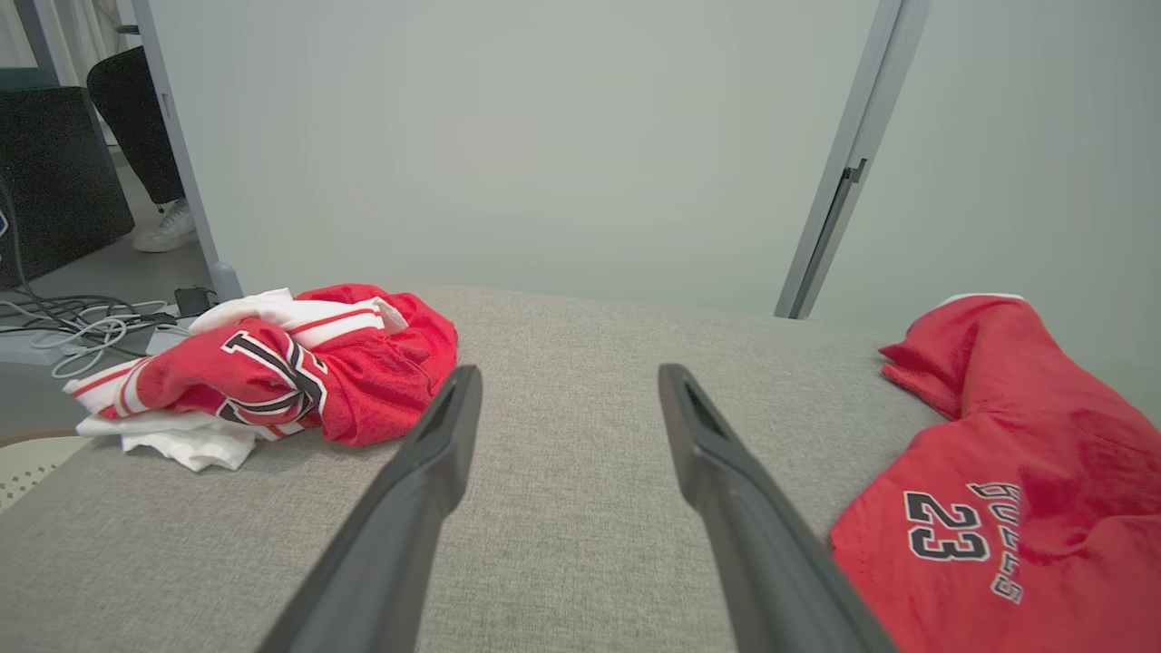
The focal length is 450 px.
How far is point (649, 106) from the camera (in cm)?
61.0
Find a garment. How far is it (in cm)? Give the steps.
Position in the image: (122, 93)
Edges: (111, 56), (154, 202)
Apparent size = sqrt((154 - 111)^2 + (202 - 56)^2) = 152 px
Physical size: about 38.1 cm
Distance = focal length * physical size / apparent size = 450 * 38.1 / 152 = 112.8 cm
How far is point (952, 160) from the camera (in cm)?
63.0
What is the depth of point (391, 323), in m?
0.280
